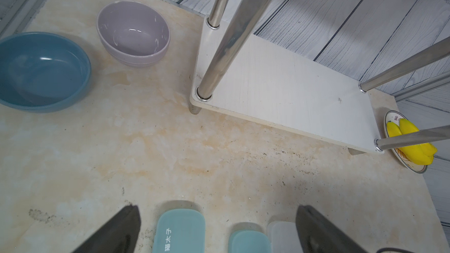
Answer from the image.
For a grab at the centre of this view, which way would the grab be too far relative to the smaller lilac bowl at <133, 30>, right or left?

right

If the image were mistakenly rotated 180 degrees, which side of centre would the smaller lilac bowl at <133, 30> land on, right or left?

right

